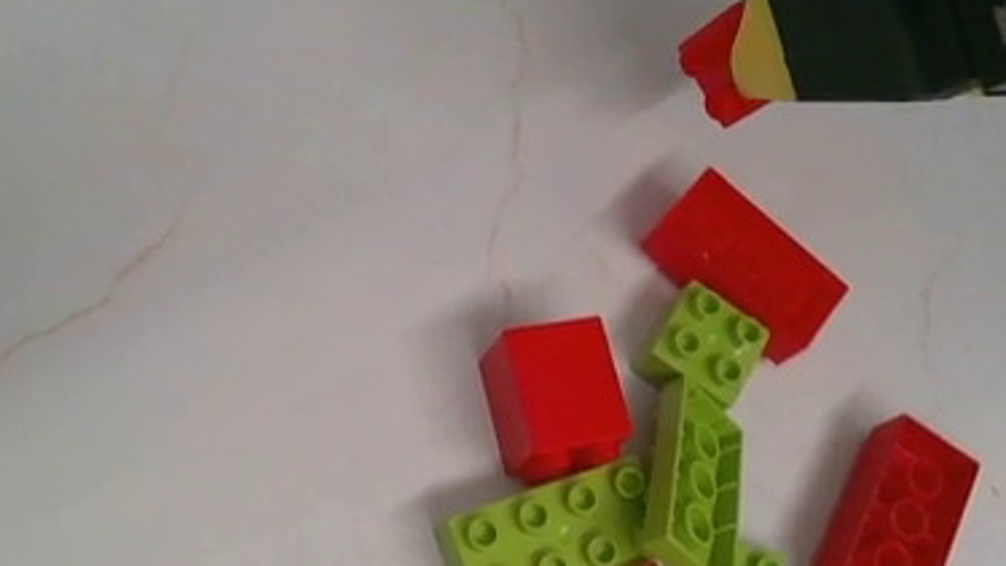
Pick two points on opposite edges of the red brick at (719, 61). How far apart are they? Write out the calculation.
Physical size ~ 3.3 cm
Opposite edges: (709, 23), (735, 124)
Size in the image = sqrt((735 - 709)**2 + (124 - 23)**2) = 104 px
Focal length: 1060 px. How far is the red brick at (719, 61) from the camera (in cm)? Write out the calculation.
Depth = focal length * physical size / size in the image = 1060 * 3.3 / 104 = 33.6 cm
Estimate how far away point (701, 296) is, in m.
0.34
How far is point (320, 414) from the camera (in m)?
0.32
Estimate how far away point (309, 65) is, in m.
0.36
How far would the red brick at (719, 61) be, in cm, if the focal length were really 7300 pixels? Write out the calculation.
Depth = focal length * physical size / size in the image = 7300 * 3.3 / 104 = 231.6 cm
